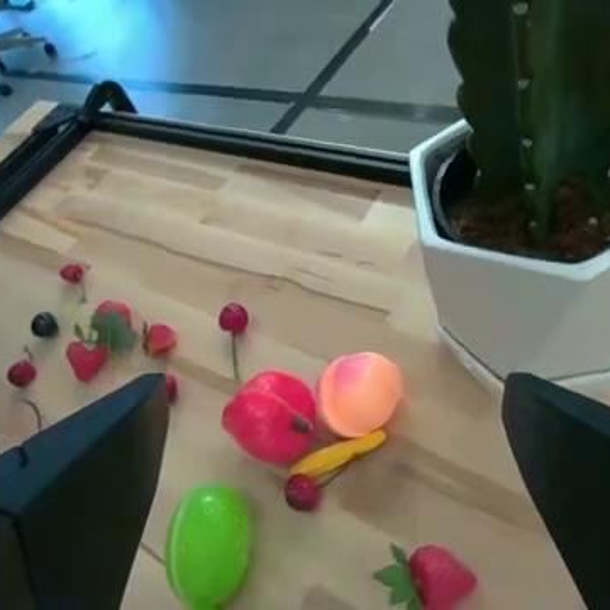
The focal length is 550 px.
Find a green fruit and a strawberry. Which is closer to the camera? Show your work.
Green fruit: at (209, 541), depth ≈ 31.8 cm
Strawberry: at (431, 582), depth ≈ 28.7 cm
Depths: 28.7 < 31.8
Answer: strawberry
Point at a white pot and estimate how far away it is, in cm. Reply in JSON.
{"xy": [544, 319], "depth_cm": 26.8}
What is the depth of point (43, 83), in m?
3.159
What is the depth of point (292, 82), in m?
2.349
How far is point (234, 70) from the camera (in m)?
2.572
